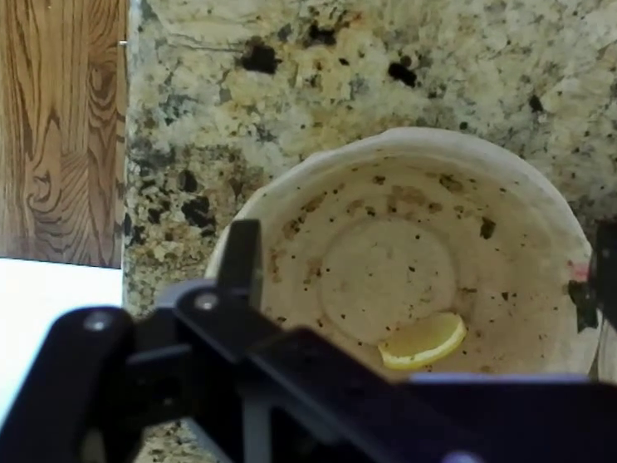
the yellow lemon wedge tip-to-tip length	2.1 inches
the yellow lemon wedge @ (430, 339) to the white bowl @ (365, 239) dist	2.8 inches
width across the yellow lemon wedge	1.0 inches
